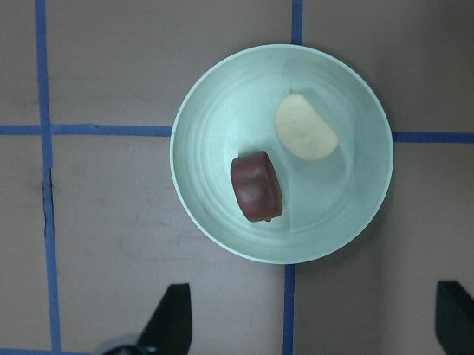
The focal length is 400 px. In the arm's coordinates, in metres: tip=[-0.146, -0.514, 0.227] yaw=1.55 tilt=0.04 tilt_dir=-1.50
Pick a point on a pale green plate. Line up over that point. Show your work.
Pale green plate: pixel (334, 195)
Going straight down, the gripper lands at: (302, 182)
Error right in the picture ≈ 0.030 m
Error up in the picture ≈ -0.012 m
Picture right, in the arm's axes = (cos(yaw), sin(yaw)) = (cos(1.55), sin(1.55)) = (0.021, 1.000)
Picture up, in the arm's axes = (-sin(yaw), cos(yaw)) = (-1.000, 0.021)
Move = error right × picture right + error up × picture up = 0.030 × (0.021, 1.000) + (-0.012) × (-1.000, 0.021) = (0.013, 0.030) m
Goal = tip + move = (-0.146, -0.514) + (0.013, 0.030) = (-0.133, -0.484) m
Length of the move = √(0.013² + 0.030²) = 0.033 m
Already lined up (within 0.02 m)? 0.033 ≥ 0.02, so no
